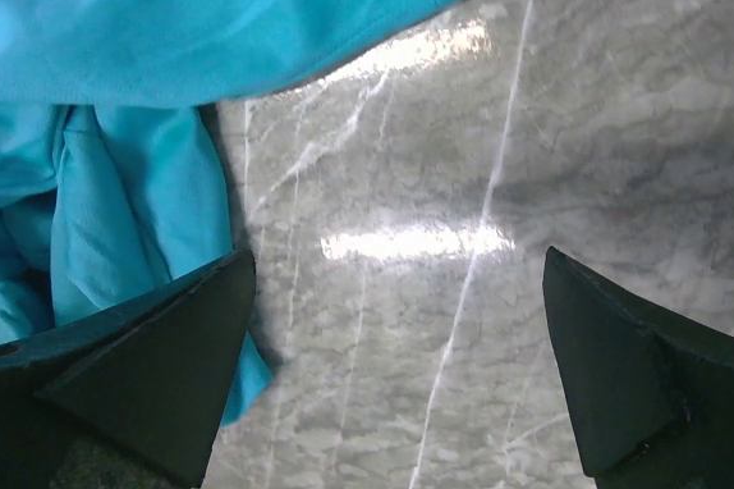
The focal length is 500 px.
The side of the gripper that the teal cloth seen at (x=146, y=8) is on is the left.
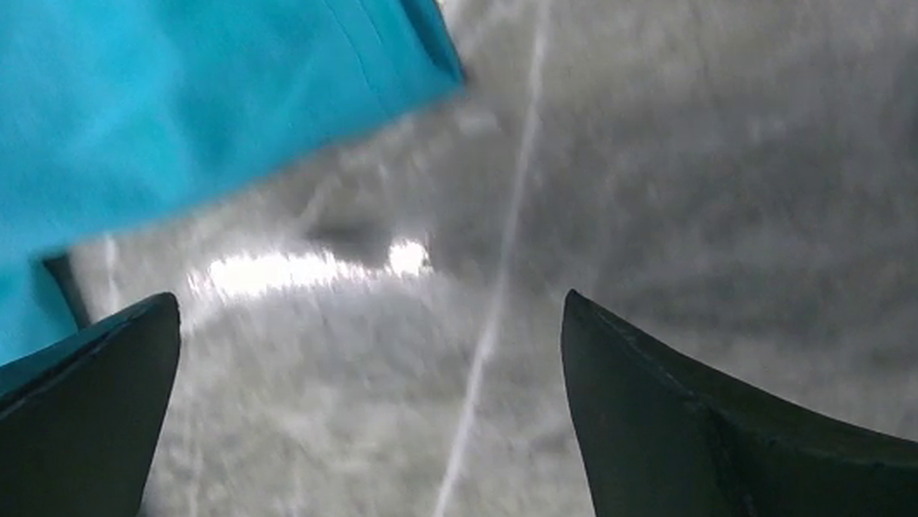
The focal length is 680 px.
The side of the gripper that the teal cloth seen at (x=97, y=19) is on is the left.
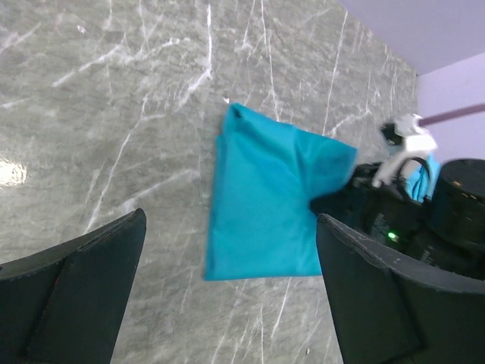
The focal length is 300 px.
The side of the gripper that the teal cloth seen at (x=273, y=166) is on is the right.
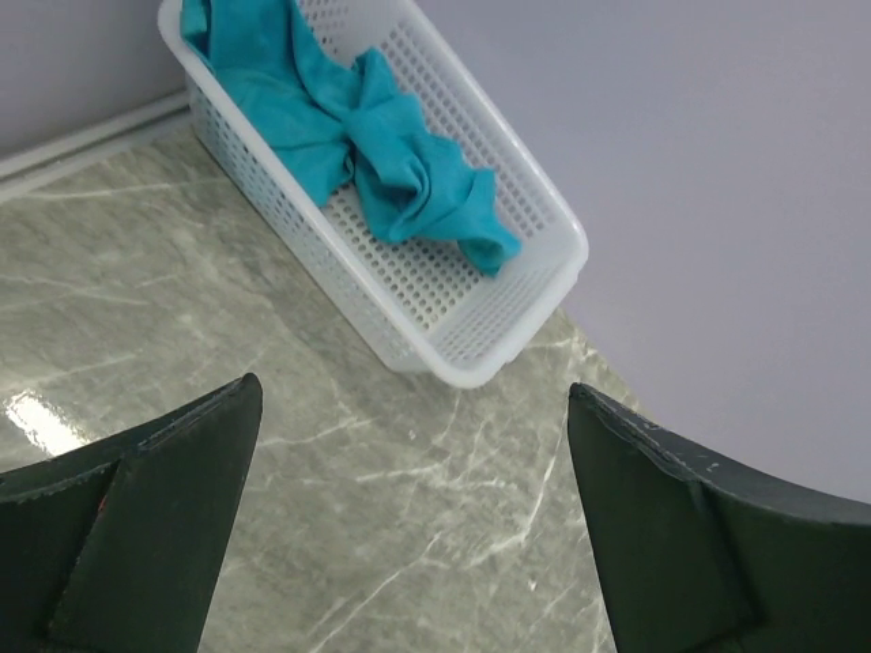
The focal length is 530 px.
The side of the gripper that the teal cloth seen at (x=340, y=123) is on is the left.
